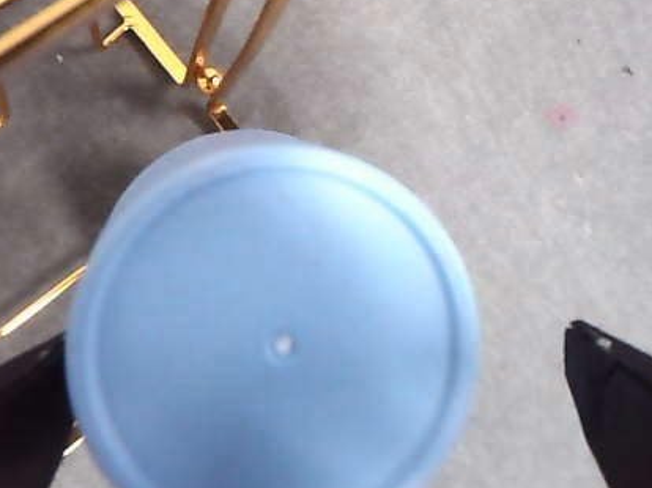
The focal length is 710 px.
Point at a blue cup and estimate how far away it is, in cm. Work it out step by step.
Location: (274, 332)
Opposite edges: (84, 277), (465, 419)
Size in the image = √((465 - 84)² + (419 - 277)²) = 407 px
Actual size ≈ 5.5 cm
Distance from the camera = focal length × actual size / size in the image = 710 × 5.5 / 407 = 9.6 cm
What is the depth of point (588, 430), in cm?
12.4
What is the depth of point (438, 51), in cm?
27.8
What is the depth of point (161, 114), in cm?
24.7
